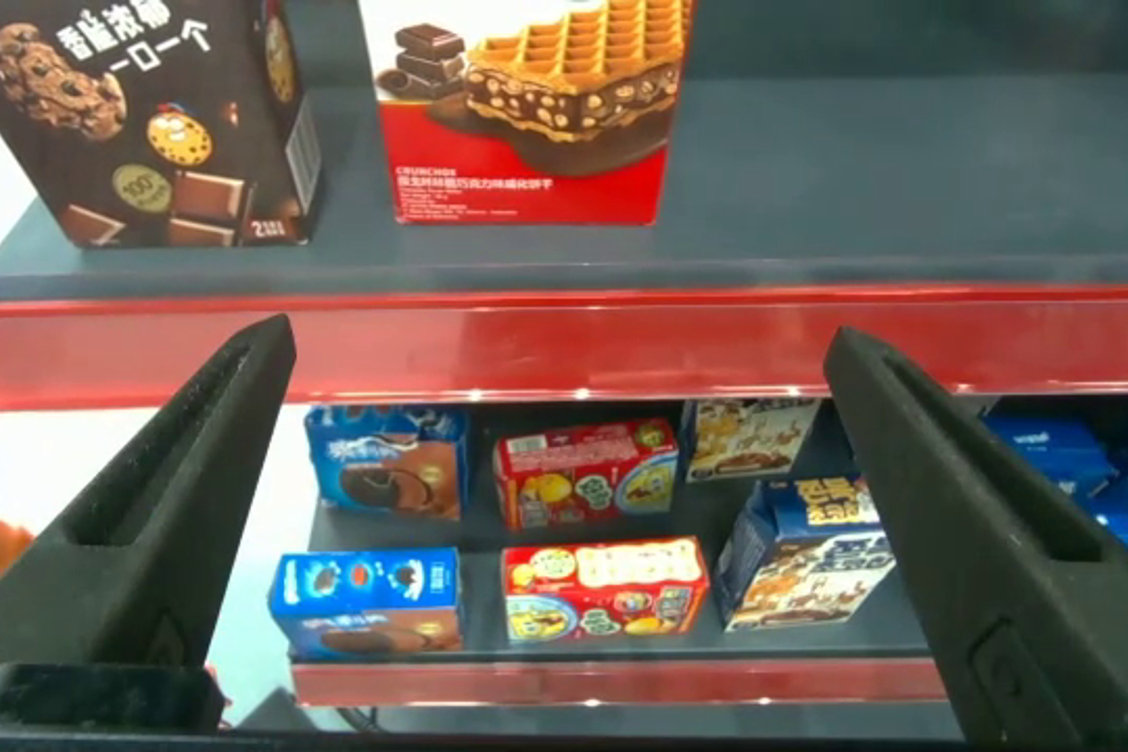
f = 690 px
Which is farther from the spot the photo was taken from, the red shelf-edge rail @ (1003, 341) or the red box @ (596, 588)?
It's the red box.

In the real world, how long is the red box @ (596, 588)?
5.6 in.

